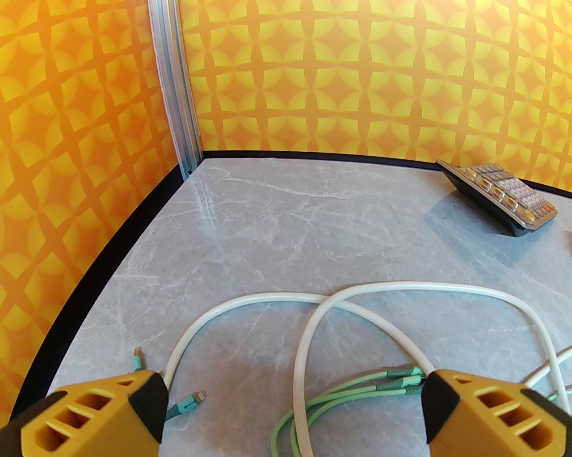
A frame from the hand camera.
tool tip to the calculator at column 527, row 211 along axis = 0.179 m
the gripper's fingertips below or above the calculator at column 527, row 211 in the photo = below
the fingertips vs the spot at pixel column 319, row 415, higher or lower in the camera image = higher
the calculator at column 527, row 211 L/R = right
